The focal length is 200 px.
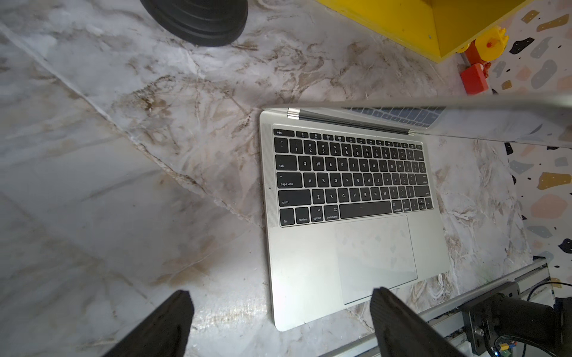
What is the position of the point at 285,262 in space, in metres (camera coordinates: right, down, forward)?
(0.003, 0.072, 0.202)

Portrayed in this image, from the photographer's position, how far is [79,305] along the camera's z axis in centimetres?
13.9

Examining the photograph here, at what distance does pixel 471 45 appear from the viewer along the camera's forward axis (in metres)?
0.458

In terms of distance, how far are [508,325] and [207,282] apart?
49.3 centimetres

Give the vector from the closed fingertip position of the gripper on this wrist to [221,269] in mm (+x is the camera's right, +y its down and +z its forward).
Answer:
(-55, 20, 85)

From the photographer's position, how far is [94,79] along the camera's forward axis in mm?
161

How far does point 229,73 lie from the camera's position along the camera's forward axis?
21.2 centimetres

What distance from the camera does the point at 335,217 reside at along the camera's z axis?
238 mm

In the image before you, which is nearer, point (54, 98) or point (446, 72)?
point (54, 98)

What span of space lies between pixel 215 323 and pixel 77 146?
17.1 cm

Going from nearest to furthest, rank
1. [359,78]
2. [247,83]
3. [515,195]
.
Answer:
[247,83]
[359,78]
[515,195]

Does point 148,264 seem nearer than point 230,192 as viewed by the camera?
Yes

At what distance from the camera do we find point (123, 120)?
0.543ft

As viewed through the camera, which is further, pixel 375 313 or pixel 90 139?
pixel 90 139

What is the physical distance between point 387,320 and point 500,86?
32.50 inches

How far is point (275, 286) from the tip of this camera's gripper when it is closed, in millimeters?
107

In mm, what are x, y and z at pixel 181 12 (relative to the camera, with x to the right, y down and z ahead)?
(-91, -147, 181)

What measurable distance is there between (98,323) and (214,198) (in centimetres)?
11.4

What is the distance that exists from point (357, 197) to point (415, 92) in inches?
9.68

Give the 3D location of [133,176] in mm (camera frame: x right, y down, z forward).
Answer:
(-121, -7, 163)

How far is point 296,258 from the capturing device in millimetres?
208

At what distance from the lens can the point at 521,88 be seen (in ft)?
1.763

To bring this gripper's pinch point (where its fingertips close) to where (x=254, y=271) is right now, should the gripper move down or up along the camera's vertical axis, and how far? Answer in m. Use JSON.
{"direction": "down", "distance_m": 0.027}

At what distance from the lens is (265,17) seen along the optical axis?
244mm

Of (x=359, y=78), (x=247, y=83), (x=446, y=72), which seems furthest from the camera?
(x=446, y=72)

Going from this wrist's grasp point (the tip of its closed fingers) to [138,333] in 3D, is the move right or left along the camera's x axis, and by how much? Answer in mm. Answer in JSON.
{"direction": "left", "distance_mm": 49}

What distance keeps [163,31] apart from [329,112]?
7.39 inches
